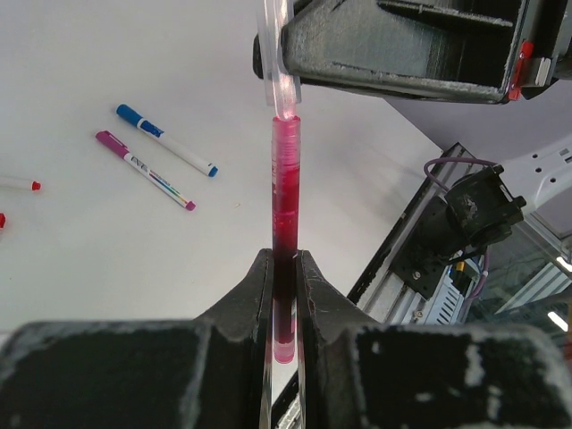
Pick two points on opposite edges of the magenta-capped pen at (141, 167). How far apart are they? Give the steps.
True size ≈ 14.1 cm
Endpoints: (98, 132), (193, 208)
Size in pixels = √((193 - 98)² + (208 - 132)²) = 122 px
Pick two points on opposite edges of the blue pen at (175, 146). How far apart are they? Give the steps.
True size ≈ 14.5 cm
Endpoints: (118, 107), (215, 174)
Size in pixels = √((215 - 118)² + (174 - 107)²) = 118 px
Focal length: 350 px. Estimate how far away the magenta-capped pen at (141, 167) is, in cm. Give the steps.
Distance = focal length × true size / size in pixels = 350 × 14.1 / 122 = 40.5 cm
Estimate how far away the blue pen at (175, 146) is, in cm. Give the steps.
Distance = focal length × true size / size in pixels = 350 × 14.5 / 118 = 43.0 cm
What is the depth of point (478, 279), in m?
0.546
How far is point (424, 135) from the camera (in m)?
0.710
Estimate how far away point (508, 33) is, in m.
0.115
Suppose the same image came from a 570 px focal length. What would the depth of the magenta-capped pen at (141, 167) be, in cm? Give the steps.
Distance = focal length × true size / size in pixels = 570 × 14.1 / 122 = 65.9 cm
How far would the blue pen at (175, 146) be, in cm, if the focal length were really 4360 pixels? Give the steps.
Distance = focal length × true size / size in pixels = 4360 × 14.5 / 118 = 535.8 cm
